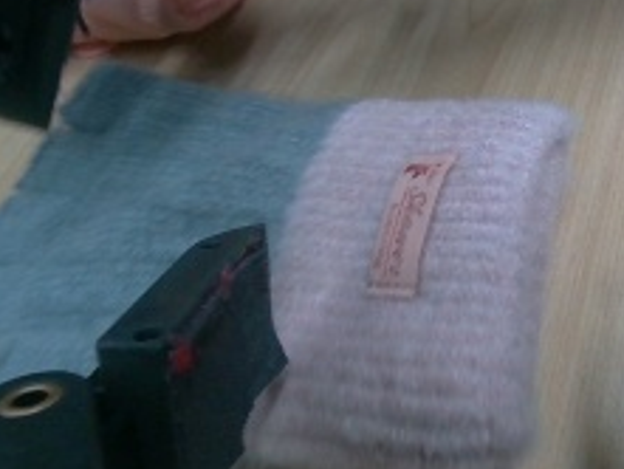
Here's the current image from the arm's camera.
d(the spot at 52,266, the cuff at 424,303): 10.5 centimeters
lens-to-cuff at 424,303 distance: 12.1 centimeters
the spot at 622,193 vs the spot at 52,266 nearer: The spot at 622,193
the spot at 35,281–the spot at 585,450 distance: 14.3 centimeters
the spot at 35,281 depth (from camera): 17.5 centimeters
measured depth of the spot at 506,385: 11.0 centimeters
